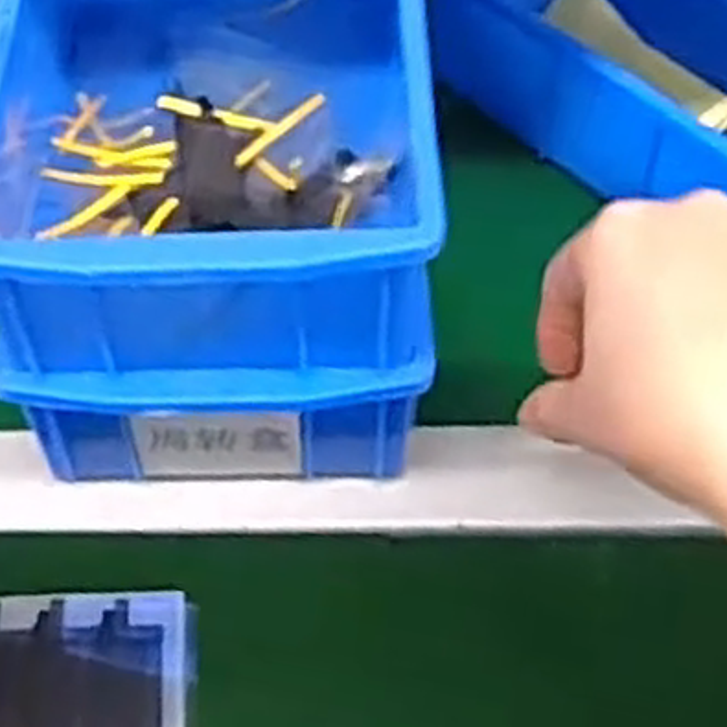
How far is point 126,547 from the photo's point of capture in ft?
1.45

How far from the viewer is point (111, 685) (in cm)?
40.8

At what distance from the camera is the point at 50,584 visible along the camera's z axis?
0.43 m

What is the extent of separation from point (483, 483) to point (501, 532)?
0.73 inches

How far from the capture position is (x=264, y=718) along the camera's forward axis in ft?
1.33

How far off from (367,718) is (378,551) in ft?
0.20

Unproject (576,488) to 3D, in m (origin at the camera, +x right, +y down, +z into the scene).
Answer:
(0.068, 0.041, 0.445)

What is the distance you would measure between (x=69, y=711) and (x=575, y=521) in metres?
0.17

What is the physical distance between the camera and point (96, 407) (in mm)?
413

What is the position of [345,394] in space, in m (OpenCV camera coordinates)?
(-0.006, 0.010, 0.410)

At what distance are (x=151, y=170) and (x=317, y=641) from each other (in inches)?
6.32

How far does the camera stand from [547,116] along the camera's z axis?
0.53 metres

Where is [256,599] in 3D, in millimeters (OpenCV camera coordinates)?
(-35, 76, 432)

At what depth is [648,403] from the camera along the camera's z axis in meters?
0.34

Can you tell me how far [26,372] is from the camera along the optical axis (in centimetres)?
40.4

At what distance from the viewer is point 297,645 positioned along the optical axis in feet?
1.38
